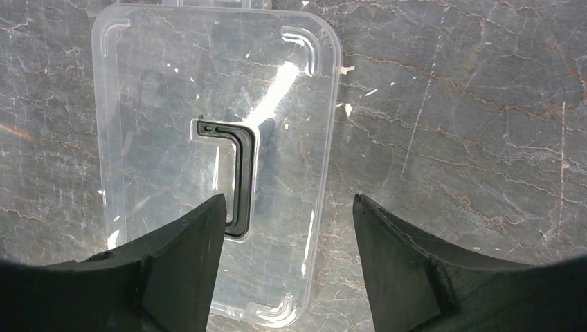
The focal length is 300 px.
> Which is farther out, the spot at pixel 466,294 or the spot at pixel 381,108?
The spot at pixel 381,108.
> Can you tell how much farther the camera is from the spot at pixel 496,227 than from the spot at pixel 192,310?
8.8 centimeters.
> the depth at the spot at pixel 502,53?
16.3 centimeters.
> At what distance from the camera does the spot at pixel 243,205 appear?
20.3 centimeters.
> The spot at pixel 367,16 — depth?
17.5 centimeters.
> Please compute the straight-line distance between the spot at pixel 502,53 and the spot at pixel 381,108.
7.0 centimeters.
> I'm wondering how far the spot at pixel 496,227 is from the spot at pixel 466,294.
16.6 centimeters.
